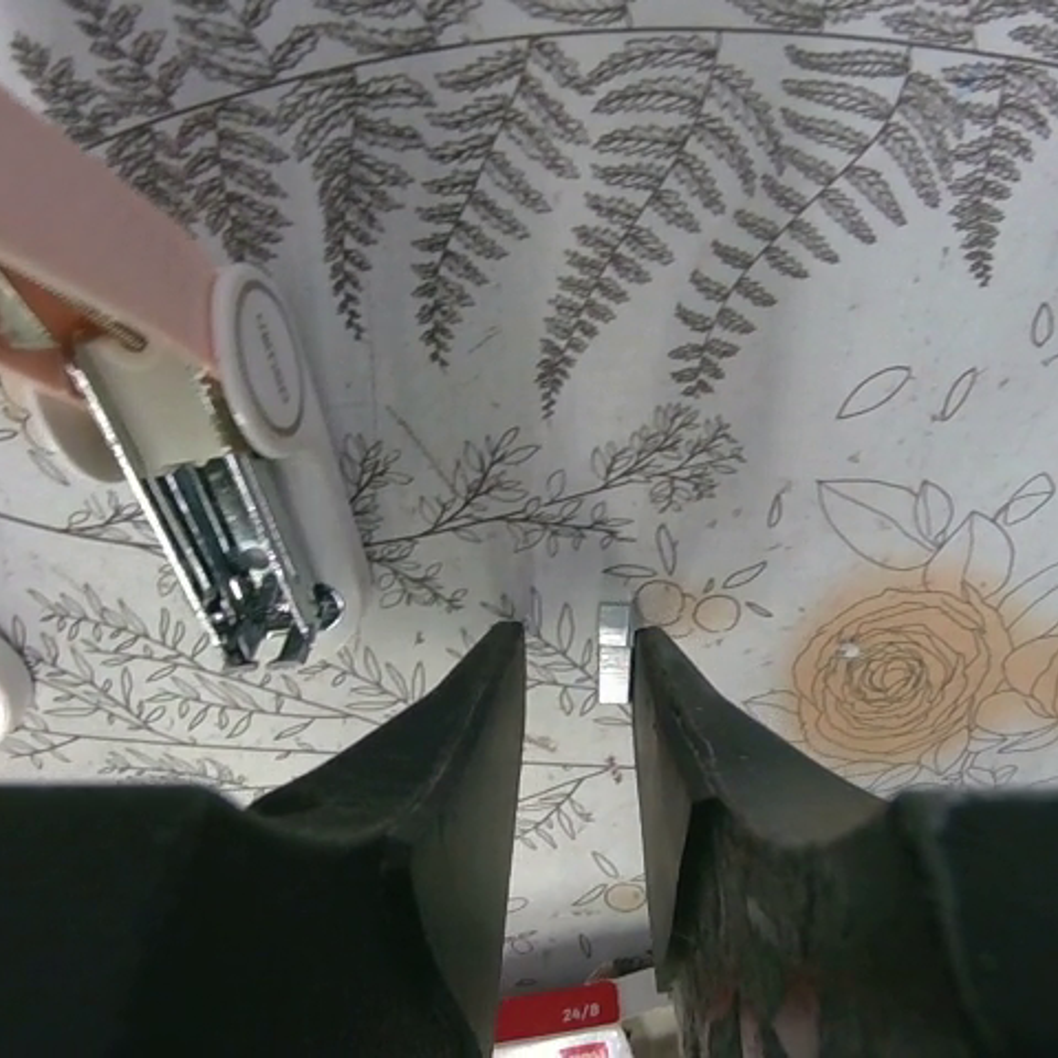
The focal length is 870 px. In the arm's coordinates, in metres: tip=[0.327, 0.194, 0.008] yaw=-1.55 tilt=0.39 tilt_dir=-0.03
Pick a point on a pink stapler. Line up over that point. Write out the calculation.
Pink stapler: pixel (16, 254)
Spot straight below the gripper: (576, 629)
Error right in the image ≈ -0.046 m
Error up in the image ≈ 0.074 m
Image right, in the arm's axes = (cos(yaw), sin(yaw)) = (cos(-1.55), sin(-1.55)) = (0.021, -1.000)
Image up, in the arm's axes = (-sin(yaw), cos(yaw)) = (1.000, 0.021)
Move = error right * image right + error up * image up = -0.046 * (0.021, -1.000) + 0.074 * (1.000, 0.021) = (0.073, 0.048) m
Target = tip + move = (0.327, 0.194) + (0.073, 0.048) = (0.400, 0.242) m
Distance to move = sqrt(0.073^2 + 0.048^2) = 0.087 m
Lined up before moving (within 0.02 m)? 0.087 >= 0.02, so no
